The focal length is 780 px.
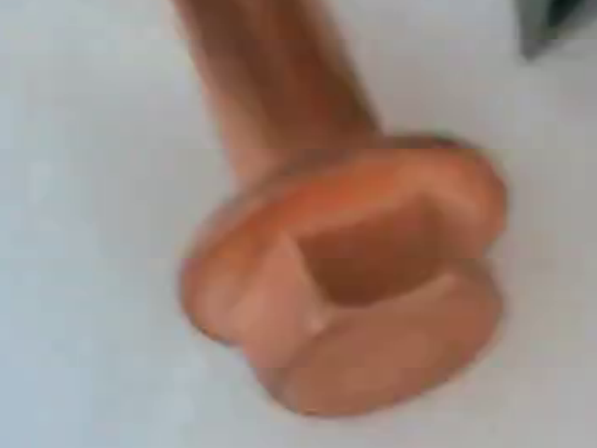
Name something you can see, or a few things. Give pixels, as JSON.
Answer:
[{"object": "flange-headed bolt", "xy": [342, 271]}]

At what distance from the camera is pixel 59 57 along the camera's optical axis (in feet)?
0.29

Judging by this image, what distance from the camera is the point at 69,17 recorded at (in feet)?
0.29

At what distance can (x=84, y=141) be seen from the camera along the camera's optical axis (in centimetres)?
9.4

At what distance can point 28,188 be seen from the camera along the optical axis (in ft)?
0.31

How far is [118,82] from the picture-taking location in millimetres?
92

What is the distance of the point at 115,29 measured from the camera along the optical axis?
90 mm

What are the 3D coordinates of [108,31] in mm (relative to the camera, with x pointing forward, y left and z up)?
(90, 22, 23)

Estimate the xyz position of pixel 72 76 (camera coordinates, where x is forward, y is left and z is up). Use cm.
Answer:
(9.1, 2.7, 1.8)

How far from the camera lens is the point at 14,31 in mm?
88

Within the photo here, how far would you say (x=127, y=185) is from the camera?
98 mm
